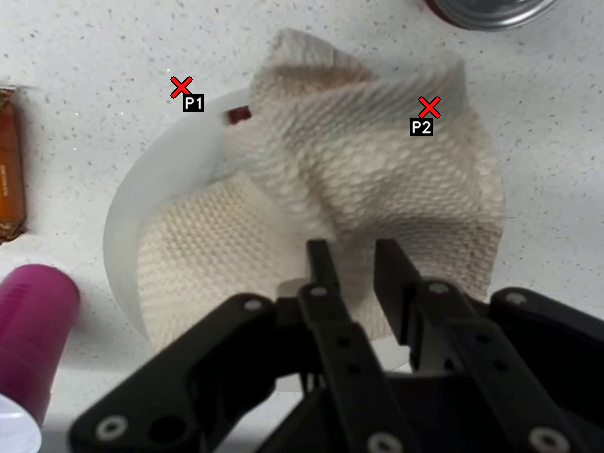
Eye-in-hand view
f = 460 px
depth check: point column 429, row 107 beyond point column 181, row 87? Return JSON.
{"result": false}
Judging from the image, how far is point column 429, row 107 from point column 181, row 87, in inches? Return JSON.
{"result_in": 7}
